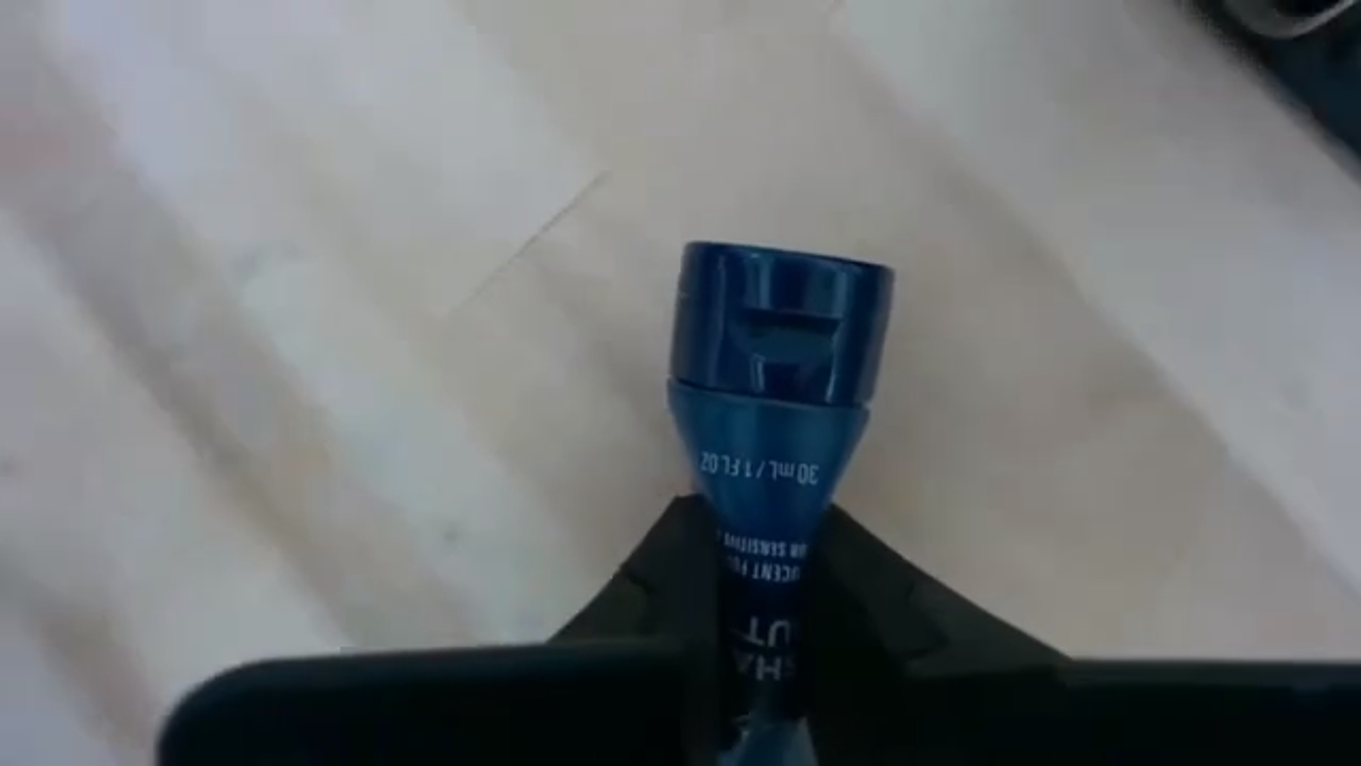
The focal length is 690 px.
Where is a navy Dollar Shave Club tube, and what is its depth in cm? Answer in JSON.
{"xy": [781, 311], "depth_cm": 8.4}
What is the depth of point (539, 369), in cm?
11.7
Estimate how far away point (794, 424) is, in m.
0.085
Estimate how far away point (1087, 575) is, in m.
0.108
